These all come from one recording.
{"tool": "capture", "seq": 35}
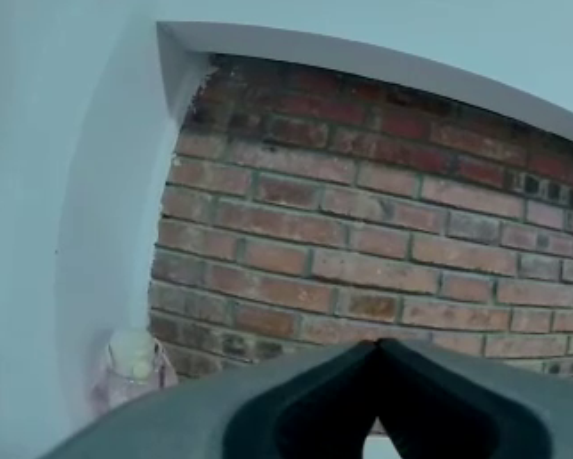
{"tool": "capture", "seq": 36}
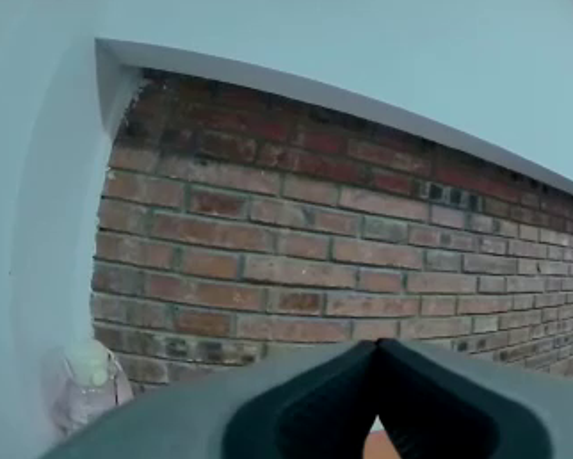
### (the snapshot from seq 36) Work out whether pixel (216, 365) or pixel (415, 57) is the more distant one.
pixel (216, 365)

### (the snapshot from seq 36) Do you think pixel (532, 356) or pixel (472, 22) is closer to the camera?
pixel (472, 22)

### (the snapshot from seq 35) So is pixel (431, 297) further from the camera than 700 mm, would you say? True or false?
False.

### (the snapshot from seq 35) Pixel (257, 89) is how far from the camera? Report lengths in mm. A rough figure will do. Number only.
504

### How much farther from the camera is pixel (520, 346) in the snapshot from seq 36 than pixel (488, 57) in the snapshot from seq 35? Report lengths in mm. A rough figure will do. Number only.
338

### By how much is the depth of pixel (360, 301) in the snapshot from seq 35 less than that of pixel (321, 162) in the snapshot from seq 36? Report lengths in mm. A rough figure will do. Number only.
108

